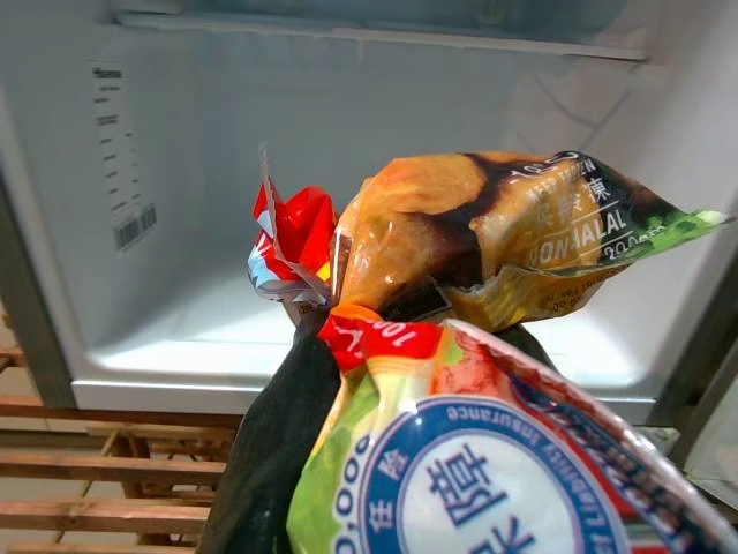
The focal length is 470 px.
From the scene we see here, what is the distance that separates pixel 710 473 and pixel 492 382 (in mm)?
290

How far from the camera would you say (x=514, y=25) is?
402 mm

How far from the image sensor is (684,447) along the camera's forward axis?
0.923 feet

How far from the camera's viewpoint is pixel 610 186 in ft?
0.251

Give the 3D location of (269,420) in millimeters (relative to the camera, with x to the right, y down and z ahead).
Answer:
(-13, 20, 63)

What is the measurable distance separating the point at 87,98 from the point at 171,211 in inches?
4.54

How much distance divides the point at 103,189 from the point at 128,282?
66 mm

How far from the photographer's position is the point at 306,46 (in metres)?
0.357

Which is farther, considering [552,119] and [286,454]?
[552,119]

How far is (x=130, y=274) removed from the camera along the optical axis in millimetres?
330

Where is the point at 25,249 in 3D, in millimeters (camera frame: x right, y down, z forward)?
(-180, -11, 246)

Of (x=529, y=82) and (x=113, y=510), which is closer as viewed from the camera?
(x=113, y=510)

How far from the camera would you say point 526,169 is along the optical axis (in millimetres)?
79

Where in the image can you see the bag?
[484,347]

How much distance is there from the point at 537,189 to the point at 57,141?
276 mm

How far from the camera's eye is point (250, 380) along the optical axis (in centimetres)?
28.8

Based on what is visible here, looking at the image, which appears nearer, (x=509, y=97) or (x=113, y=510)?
(x=113, y=510)

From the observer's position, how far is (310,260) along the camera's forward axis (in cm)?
8.6
